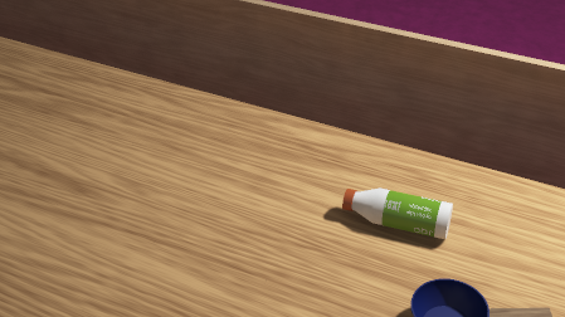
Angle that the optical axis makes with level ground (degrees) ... 36
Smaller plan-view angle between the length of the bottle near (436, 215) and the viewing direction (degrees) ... 68
